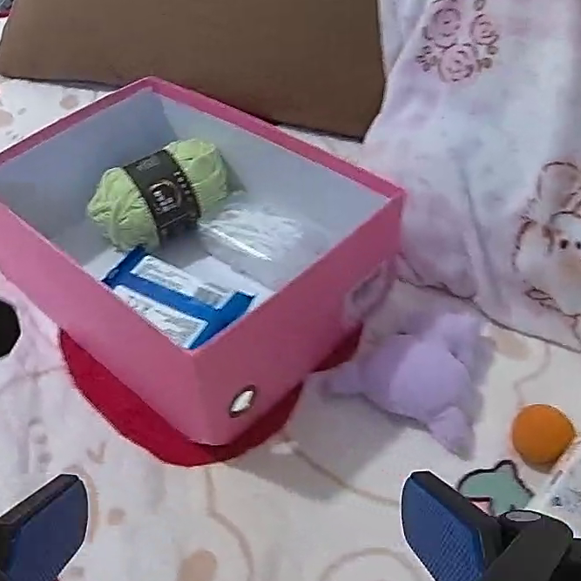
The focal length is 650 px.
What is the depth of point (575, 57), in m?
0.391
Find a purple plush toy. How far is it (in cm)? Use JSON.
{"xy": [422, 374], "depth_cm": 41.8}
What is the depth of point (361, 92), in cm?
57.1
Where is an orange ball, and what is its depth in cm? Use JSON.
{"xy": [543, 428], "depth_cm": 38.9}
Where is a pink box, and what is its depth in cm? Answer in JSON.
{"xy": [213, 389], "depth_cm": 37.6}
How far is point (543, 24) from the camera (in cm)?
39.7
